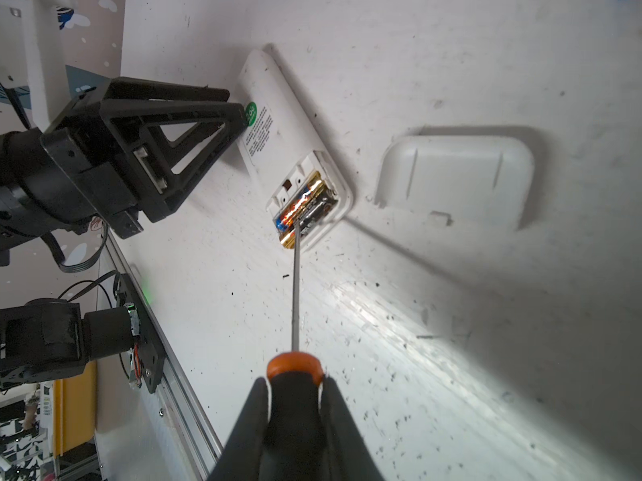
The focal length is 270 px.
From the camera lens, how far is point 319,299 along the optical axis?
16.4cm

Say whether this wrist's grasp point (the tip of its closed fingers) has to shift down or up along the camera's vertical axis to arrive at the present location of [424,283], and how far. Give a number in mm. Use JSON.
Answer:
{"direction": "up", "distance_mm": 31}

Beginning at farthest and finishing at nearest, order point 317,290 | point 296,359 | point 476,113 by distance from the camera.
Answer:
1. point 317,290
2. point 476,113
3. point 296,359

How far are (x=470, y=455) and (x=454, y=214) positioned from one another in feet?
0.299

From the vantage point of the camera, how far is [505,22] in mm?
102

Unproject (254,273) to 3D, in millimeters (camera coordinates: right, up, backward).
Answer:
(-51, -24, -203)

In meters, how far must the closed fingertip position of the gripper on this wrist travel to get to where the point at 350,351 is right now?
0.063

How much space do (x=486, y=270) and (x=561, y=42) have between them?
0.073 meters

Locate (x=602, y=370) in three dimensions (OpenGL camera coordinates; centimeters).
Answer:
(8.5, -3.7, -9.2)

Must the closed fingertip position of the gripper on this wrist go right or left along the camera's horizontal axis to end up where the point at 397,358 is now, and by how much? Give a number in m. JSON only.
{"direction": "right", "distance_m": 0.046}

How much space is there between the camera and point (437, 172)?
116 millimetres

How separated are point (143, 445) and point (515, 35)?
22.64 inches

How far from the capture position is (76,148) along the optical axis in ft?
0.400

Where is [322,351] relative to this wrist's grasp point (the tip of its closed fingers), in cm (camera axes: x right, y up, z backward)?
(1.1, -1.3, -7.0)

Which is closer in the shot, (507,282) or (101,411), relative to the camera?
(507,282)

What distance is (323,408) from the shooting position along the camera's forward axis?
0.245 ft

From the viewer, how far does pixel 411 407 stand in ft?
0.430

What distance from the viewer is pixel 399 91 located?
0.126 meters

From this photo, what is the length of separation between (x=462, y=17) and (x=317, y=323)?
0.152m

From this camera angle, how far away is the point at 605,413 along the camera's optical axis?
0.092 metres

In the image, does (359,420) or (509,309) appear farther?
(359,420)

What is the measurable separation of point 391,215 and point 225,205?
0.151 metres

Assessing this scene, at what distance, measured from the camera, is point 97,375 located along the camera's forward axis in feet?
2.027

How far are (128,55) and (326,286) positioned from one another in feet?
1.691

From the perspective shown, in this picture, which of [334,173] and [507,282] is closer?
[507,282]

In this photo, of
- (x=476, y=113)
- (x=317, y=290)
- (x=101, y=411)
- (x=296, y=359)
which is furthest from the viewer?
(x=101, y=411)

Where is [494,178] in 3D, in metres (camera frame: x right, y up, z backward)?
(0.061, 0.021, -0.102)
